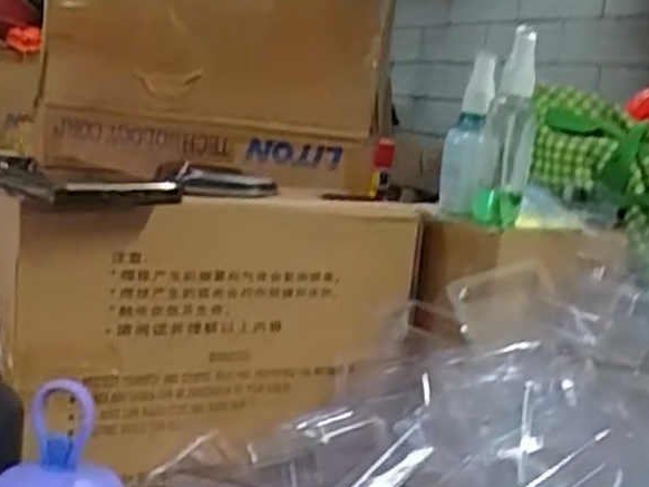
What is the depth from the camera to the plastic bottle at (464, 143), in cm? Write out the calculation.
Edge pixels: (481, 50), (452, 215)
Real span parallel to the image plane: about 12.2 cm
Span in pixels = sqrt((481 - 452)^2 + (215 - 50)^2) = 168 px
Focal length: about 890 px
Depth = focal length * real span / span in pixels = 890 * 12.2 / 168 = 64.6 cm
